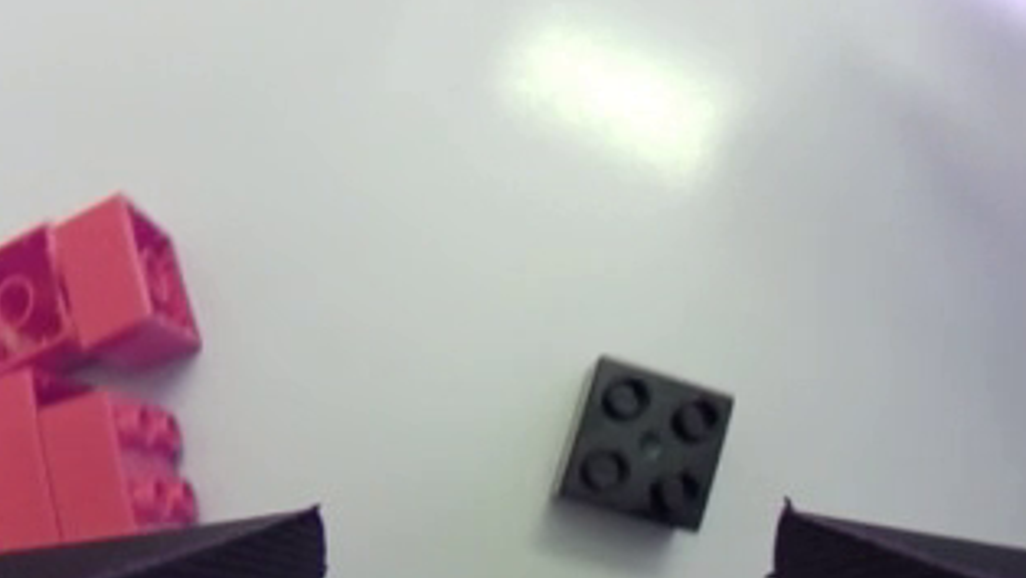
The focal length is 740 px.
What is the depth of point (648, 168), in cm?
18.7
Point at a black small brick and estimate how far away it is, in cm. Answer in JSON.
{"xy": [648, 442], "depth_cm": 15.3}
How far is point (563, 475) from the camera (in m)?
0.151
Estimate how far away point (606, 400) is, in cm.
15.4
